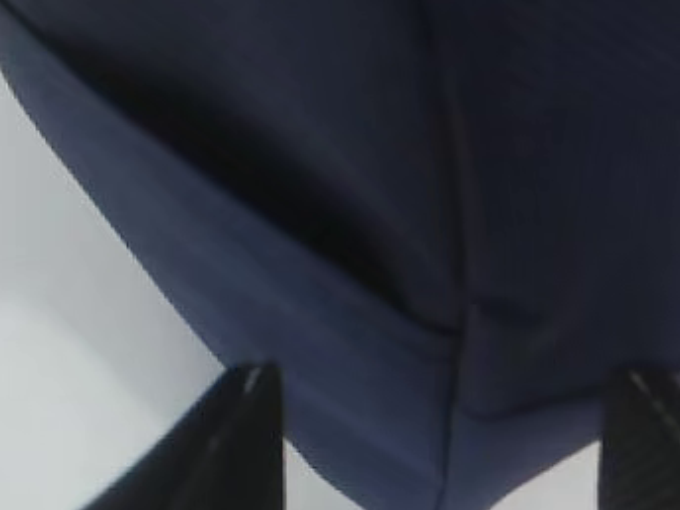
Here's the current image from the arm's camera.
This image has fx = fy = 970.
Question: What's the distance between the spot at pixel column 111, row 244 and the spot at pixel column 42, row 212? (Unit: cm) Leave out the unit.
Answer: 2.1

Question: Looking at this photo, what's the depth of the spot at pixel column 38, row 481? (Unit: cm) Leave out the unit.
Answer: 26.7

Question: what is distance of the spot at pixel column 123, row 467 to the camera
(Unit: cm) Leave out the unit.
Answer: 26.9

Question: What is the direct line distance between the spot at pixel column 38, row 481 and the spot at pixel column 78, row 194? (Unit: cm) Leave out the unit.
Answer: 7.8

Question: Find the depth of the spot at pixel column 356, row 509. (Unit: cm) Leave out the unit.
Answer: 27.2

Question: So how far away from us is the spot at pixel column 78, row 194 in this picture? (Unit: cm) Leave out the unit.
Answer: 28.6

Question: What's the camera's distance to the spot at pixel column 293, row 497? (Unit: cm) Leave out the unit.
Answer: 27.1

